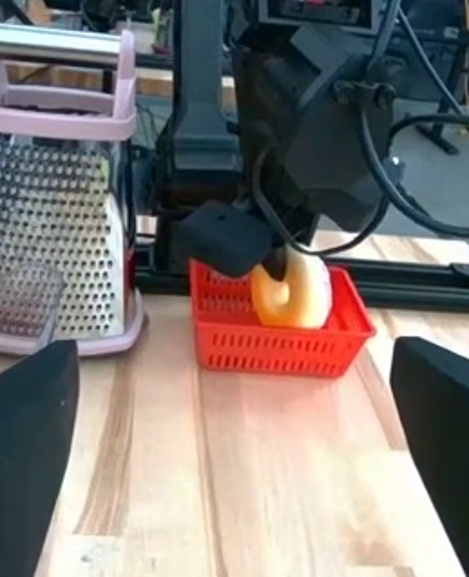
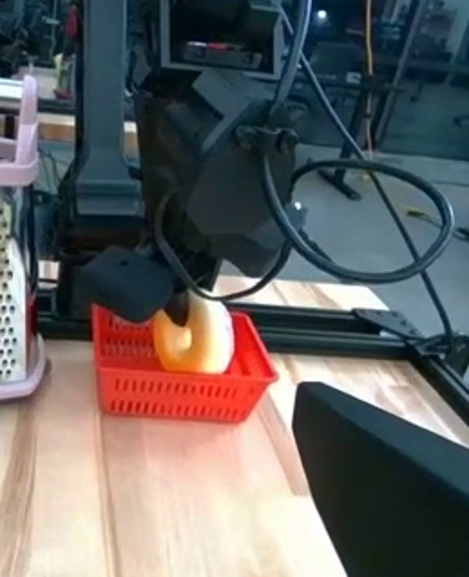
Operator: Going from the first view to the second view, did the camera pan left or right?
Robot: Right.
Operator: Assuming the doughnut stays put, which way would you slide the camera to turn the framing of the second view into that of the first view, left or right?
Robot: Left.
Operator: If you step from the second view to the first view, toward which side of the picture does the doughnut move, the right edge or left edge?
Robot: Right edge.
